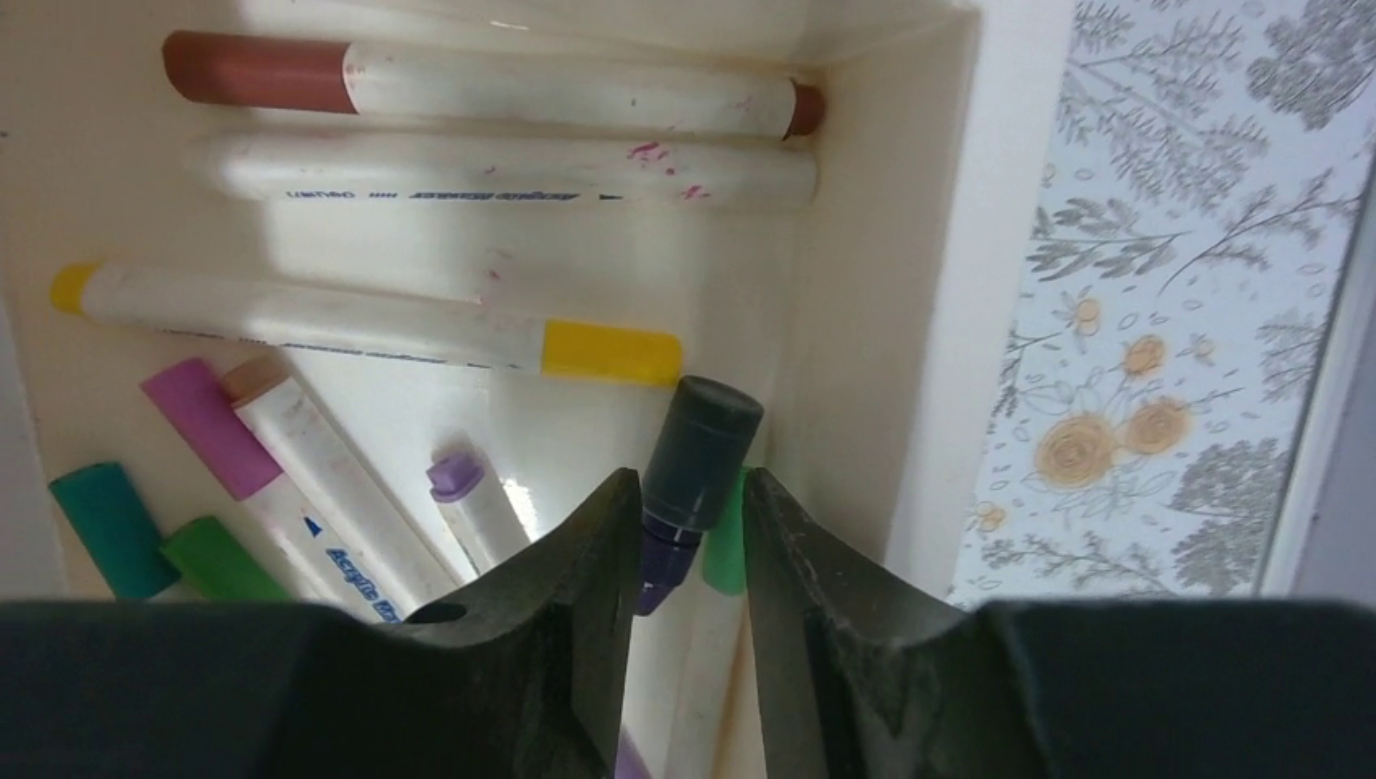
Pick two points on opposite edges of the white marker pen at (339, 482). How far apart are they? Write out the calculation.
True size ~ 1.3 cm
Endpoints: (313, 504), (362, 464)
Size in the image = sqrt((362 - 313)**2 + (504 - 464)**2) = 63 px
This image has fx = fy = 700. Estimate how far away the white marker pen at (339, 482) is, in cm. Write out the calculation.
Distance from the camera = focal length * true size / size in the image = 700 * 1.3 / 63 = 14.4 cm
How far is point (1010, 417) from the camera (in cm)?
33.9
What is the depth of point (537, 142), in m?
0.138
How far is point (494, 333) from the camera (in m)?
0.150
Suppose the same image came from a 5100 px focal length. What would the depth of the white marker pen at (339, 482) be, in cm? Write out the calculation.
Distance from the camera = focal length * true size / size in the image = 5100 * 1.3 / 63 = 105.2 cm
